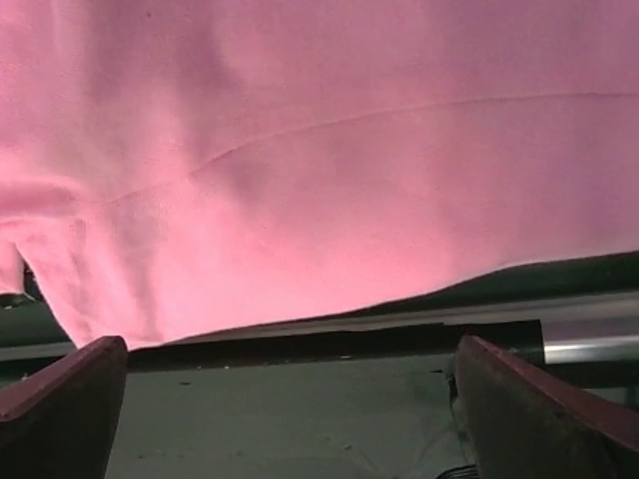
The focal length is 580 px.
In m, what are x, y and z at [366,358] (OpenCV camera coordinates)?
(0.017, 0.044, 0.210)

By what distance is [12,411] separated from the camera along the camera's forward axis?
91 millimetres

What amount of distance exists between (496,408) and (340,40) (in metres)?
0.090

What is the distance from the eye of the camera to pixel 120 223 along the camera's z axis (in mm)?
170

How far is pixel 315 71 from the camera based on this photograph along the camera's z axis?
0.144 metres

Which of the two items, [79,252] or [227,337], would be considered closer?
[79,252]

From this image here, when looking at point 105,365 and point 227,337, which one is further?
point 227,337

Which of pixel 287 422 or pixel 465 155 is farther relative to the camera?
pixel 287 422

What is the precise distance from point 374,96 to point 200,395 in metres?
0.155

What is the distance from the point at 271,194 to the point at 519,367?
0.083 meters

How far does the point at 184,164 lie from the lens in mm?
161

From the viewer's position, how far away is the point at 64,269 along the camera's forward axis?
16.8cm

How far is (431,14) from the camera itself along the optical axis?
0.131 meters

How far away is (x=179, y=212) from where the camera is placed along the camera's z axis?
170 millimetres

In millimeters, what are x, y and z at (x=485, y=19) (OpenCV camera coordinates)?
(36, -47, 130)

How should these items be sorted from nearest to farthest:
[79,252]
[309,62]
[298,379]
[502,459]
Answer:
[502,459]
[309,62]
[79,252]
[298,379]

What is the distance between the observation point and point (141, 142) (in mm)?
156

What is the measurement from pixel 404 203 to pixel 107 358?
0.087m

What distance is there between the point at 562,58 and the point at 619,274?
0.085 metres

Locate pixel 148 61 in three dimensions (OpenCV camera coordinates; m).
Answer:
(-0.042, -0.044, 0.144)

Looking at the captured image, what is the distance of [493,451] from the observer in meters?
0.123

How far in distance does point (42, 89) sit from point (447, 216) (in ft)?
0.367

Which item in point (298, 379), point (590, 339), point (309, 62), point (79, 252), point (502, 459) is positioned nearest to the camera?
point (502, 459)
